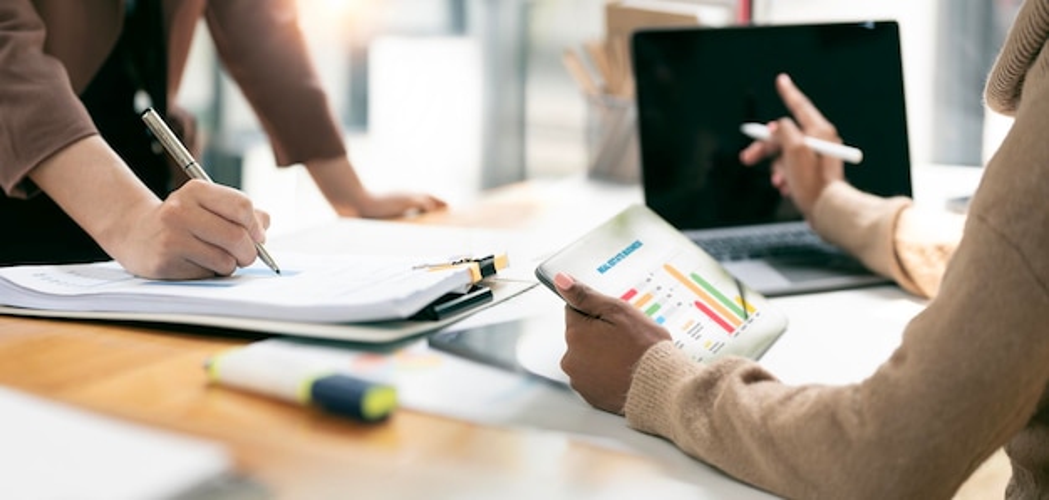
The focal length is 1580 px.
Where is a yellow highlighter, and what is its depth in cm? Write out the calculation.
Position in the image: (302, 383)
Endpoints: (210, 359), (396, 406)
Span in the image = √((396 - 210)² + (406 - 359)²) = 192 px
Real span ≈ 12.0 cm
Distance = focal length × real span / span in the image = 1580 × 12.0 / 192 = 98.8 cm
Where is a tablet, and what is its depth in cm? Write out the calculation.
Position in the image: (669, 286)
Endpoints: (575, 242), (776, 336)
Span in the image = √((776 - 575)² + (336 - 242)²) = 222 px
Real span ≈ 17.0 cm
Distance = focal length × real span / span in the image = 1580 × 17.0 / 222 = 121.0 cm
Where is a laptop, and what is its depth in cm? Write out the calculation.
Position in the image: (746, 91)
Endpoints: (652, 208), (897, 51)
Span in the image = √((897 - 652)² + (208 - 51)²) = 291 px
Real span ≈ 30.8 cm
Distance = focal length × real span / span in the image = 1580 × 30.8 / 291 = 167.2 cm
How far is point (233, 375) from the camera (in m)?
1.03
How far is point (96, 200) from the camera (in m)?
1.27
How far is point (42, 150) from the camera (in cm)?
128.1
